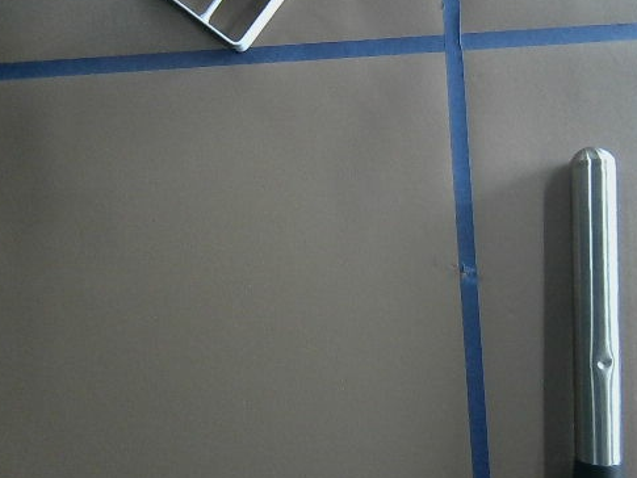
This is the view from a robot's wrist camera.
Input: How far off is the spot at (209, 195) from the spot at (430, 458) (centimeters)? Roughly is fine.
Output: 20
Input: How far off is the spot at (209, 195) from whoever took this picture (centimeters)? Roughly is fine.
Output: 36
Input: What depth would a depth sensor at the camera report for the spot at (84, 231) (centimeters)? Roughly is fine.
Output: 36
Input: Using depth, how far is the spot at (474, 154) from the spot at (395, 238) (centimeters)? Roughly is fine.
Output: 7
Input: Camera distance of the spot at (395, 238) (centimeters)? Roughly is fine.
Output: 35
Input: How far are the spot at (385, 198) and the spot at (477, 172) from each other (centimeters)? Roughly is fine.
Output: 6
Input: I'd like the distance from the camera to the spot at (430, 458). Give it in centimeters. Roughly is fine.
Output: 35
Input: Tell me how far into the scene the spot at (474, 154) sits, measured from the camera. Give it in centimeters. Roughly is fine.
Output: 35
